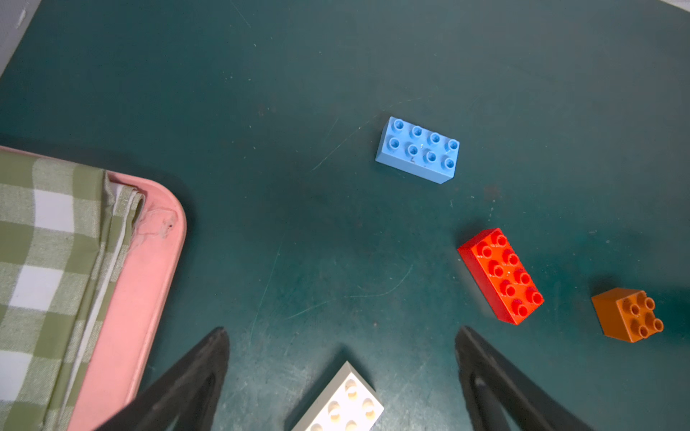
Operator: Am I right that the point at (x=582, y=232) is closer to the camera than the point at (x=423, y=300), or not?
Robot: no
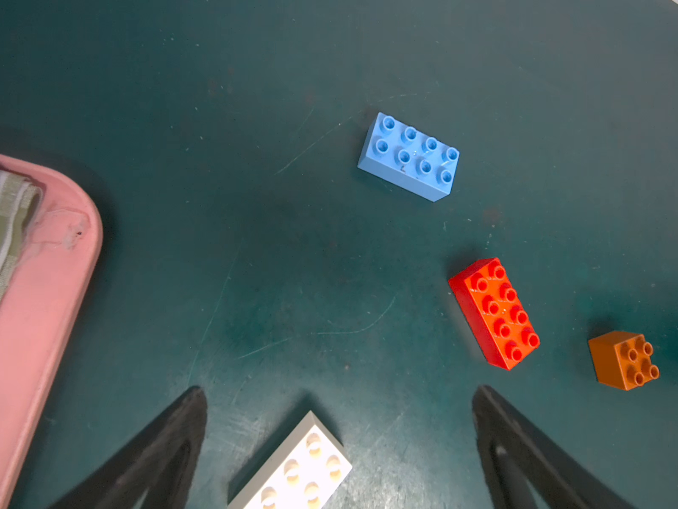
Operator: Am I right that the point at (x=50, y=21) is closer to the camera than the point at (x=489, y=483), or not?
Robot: no
